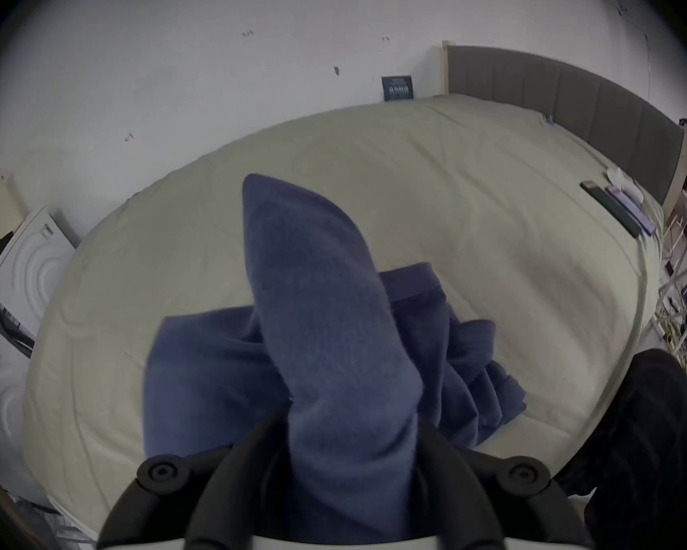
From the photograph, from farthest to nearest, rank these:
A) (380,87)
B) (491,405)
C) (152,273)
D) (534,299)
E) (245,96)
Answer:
(380,87)
(245,96)
(152,273)
(534,299)
(491,405)

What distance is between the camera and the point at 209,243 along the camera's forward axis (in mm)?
267

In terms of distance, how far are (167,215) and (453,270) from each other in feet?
1.682

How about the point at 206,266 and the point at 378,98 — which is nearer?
the point at 206,266

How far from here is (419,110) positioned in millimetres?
590

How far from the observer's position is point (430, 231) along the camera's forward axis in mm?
224

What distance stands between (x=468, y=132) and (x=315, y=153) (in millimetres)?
362

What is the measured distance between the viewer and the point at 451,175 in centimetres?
29.3

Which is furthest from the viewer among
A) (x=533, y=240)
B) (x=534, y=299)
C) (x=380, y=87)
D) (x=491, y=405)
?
(x=380, y=87)

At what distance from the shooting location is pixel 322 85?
807 mm

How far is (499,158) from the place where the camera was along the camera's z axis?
328mm

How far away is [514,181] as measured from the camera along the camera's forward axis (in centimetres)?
27.6

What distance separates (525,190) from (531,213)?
0.064 meters

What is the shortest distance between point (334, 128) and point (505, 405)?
2.130 feet

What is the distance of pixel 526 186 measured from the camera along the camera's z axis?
0.877 feet

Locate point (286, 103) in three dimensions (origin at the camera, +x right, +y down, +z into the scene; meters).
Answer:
(-0.253, -0.764, 0.814)

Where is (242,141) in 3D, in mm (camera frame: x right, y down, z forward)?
(-364, -489, 691)

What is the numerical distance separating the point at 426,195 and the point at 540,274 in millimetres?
163

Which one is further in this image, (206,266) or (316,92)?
(316,92)

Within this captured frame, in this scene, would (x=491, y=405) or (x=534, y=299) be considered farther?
(x=534, y=299)

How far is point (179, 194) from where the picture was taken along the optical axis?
0.444 metres

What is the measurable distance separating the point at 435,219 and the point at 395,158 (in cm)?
17.2

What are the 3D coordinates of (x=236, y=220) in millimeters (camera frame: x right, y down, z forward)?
(-147, -76, 289)
